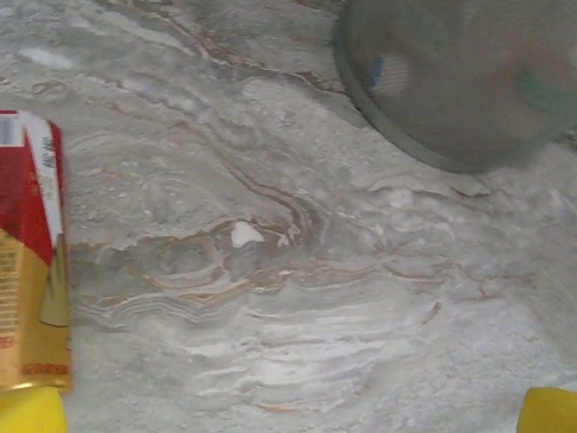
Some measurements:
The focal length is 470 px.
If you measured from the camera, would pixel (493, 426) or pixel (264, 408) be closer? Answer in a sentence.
Pixel (264, 408) is nearer the lens.

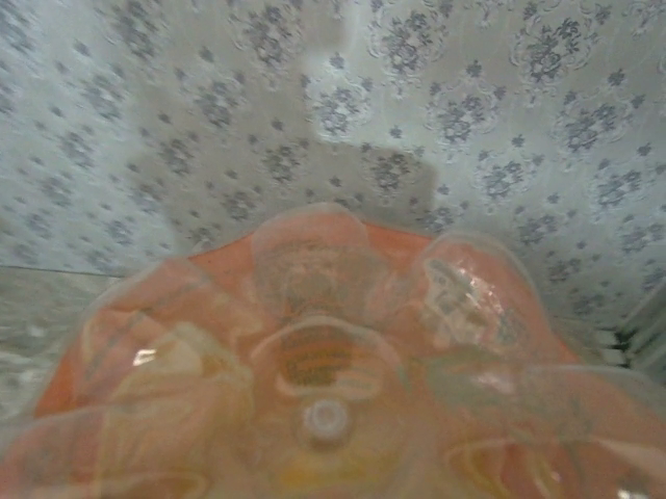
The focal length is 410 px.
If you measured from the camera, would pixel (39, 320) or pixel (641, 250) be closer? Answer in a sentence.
Pixel (641, 250) is nearer the lens.

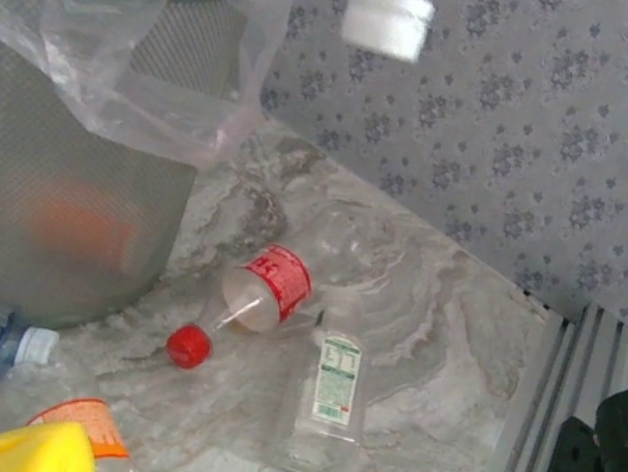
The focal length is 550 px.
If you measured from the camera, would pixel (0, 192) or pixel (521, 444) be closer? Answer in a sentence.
Pixel (0, 192) is nearer the lens.

